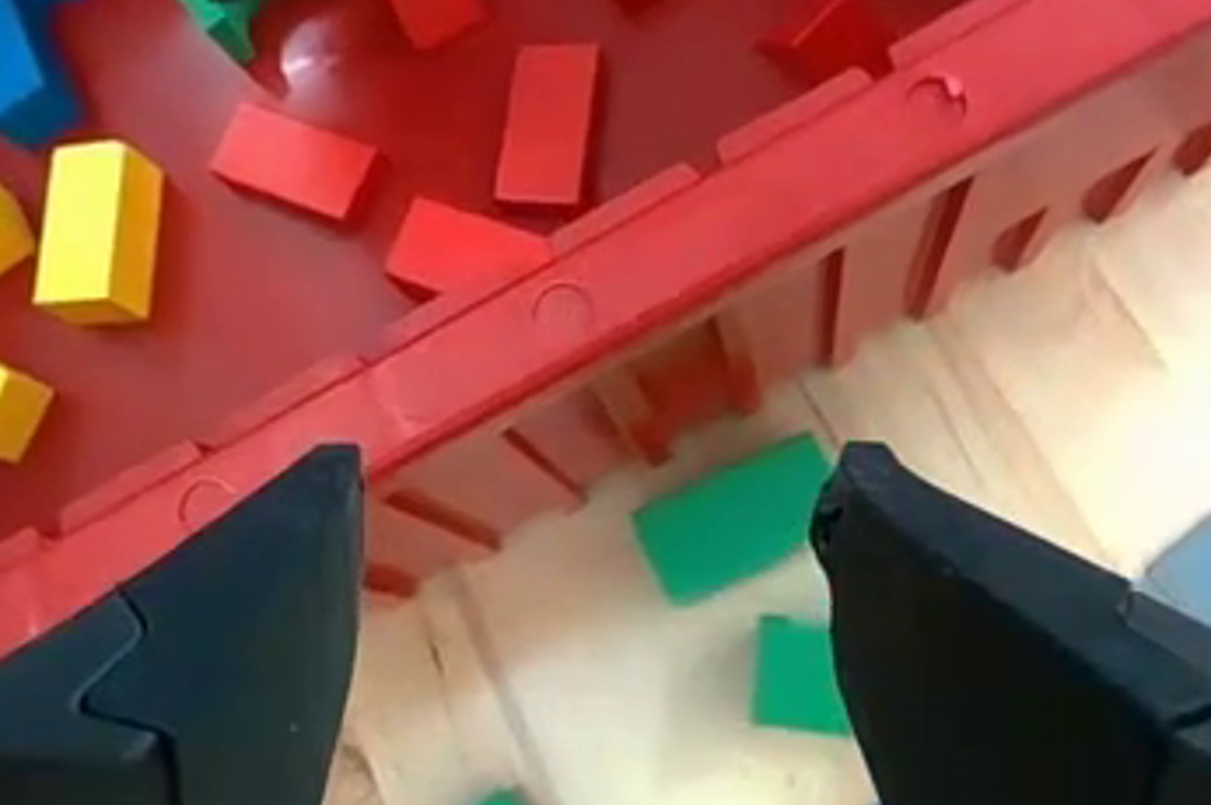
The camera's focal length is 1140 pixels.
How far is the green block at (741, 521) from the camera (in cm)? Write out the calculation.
Real size ~ 3.1 cm
Endpoints: (720, 474), (764, 570)
Apparent size = sqrt((764 - 720)**2 + (570 - 474)**2) = 106 px
Depth = focal length * real size / apparent size = 1140 * 3.1 / 106 = 33.3 cm
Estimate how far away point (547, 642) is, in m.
0.361
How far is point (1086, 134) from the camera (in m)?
0.244
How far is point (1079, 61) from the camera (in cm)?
17.2
